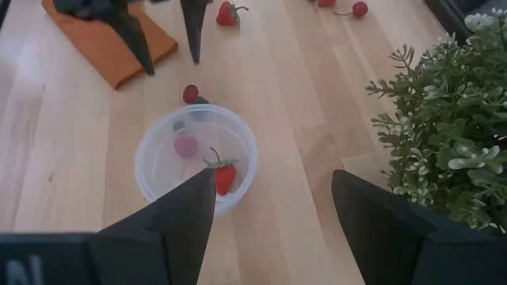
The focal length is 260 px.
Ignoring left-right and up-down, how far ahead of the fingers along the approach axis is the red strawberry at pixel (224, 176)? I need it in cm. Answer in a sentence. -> The red strawberry at pixel (224, 176) lies ahead of the gripper tips, along the gripper axis, by 15.4 centimetres.
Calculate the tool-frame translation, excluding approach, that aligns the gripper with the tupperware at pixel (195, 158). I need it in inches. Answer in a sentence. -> To center the tupperware at pixel (195, 158) on the tool axis, the gripper moves 3.1 inches to the left and 2.7 inches down.
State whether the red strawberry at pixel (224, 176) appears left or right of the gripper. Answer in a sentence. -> Horizontally, the red strawberry at pixel (224, 176) is offset from the gripper to the left.
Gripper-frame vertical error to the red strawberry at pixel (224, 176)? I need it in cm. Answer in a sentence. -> The up/down offset of the red strawberry at pixel (224, 176) from the tool axis, in the gripper frame, is 7.8 centimetres down.
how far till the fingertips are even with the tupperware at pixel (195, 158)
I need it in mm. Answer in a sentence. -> Projected onto the approach axis, the distance from the fingertips to the tupperware at pixel (195, 158) comes to 181 millimetres.
